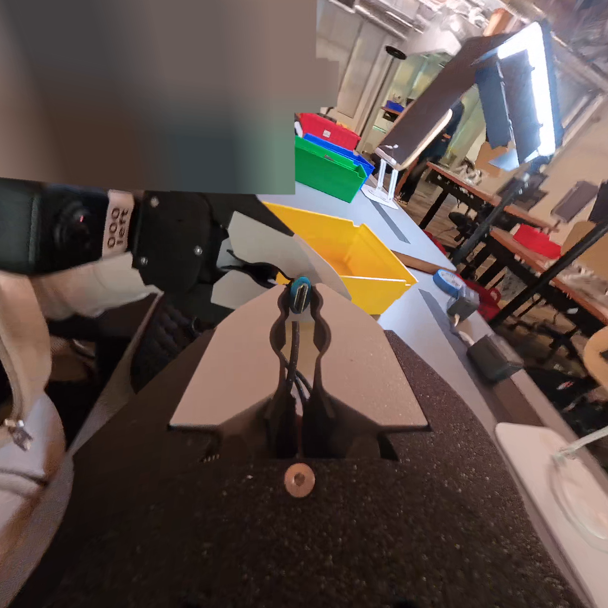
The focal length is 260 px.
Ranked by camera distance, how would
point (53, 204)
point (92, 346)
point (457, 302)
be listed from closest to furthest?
point (53, 204)
point (92, 346)
point (457, 302)

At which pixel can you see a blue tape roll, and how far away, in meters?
[444,279], 0.736 meters

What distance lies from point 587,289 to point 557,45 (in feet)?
14.19

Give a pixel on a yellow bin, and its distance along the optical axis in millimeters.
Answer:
(355, 263), 613 millimeters

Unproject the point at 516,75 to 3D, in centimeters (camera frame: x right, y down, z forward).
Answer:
(47.7, -51.2, 57.1)

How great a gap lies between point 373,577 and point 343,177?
0.98 metres

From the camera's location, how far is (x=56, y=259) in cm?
10.7

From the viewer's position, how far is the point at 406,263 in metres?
0.77

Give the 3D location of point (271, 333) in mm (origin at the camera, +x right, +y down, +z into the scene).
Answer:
(-12, 11, 94)

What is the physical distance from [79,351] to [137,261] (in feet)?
3.35

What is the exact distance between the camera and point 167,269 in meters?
0.17

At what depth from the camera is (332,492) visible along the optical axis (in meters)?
0.05

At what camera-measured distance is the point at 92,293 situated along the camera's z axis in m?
0.26

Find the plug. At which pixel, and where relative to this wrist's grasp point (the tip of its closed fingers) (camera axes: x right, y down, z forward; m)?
[300, 297], offset (0.000, 0.005, -0.013)

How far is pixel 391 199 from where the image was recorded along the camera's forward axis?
1.17m

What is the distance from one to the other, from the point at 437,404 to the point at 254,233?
0.13 m

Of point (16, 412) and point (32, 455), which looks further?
point (32, 455)

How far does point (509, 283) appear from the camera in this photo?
2.40 meters

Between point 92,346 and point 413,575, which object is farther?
point 92,346

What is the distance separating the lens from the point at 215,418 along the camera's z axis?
65mm
